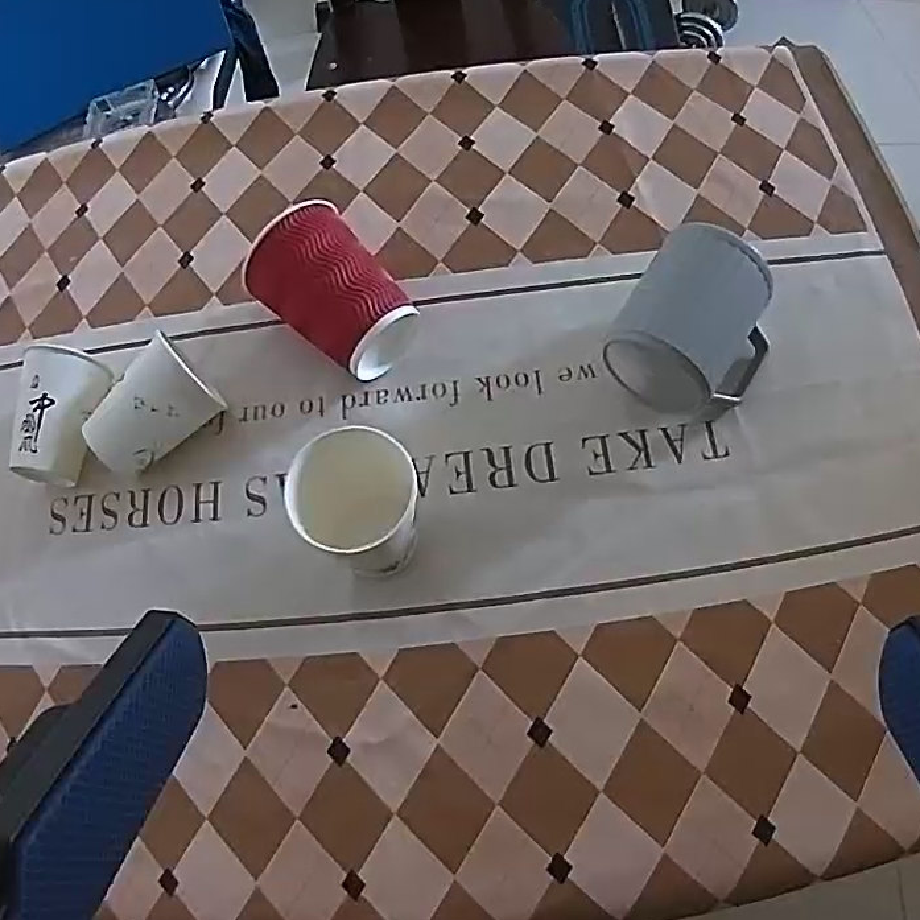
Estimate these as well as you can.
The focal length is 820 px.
Suppose the grey mug and the red ribbed cup trade spots. Would the grey mug then be the one farther left in the image?
Yes
Would 'it's to the right of the grey mug' be a correct hint for locating the red ribbed cup in this photo?
No
